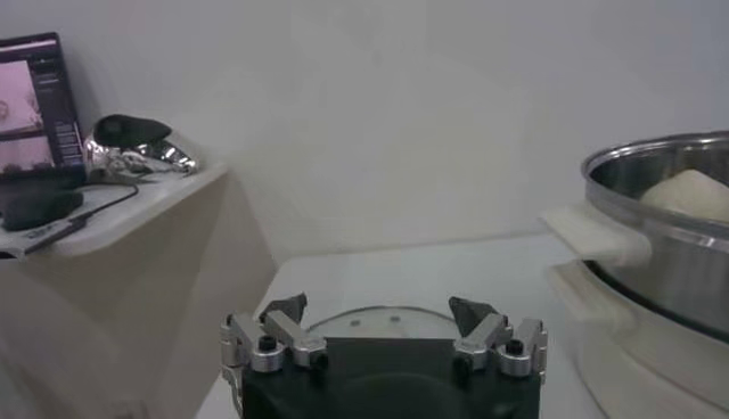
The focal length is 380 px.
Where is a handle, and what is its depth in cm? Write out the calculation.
Position in the image: (604, 241)
Edge pixels: (551, 211), (642, 264)
Span in pixels = √((642 - 551)² + (264 - 211)²) = 105 px
Real span ≈ 7.6 cm
Depth = focal length · real span / span in pixels = 380 · 7.6 / 105 = 27.5 cm
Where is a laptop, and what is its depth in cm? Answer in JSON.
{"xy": [41, 141], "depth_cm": 67.6}
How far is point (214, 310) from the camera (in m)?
0.81
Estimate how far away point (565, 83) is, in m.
0.60
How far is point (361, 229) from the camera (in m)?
0.72
